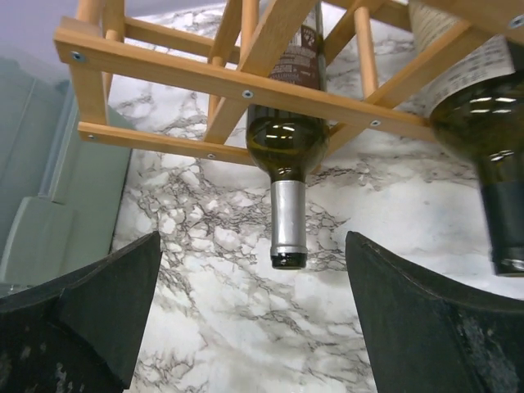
(1) Which side of the pale paper label at x=490, y=61 is the inner side, facing the bottle at x=286, y=142, in the image, left or right?
Solution: left
(2) Should I advise someone starting from the pale paper label at x=490, y=61 to search to the left in the image for the bottle at x=286, y=142?
Solution: yes
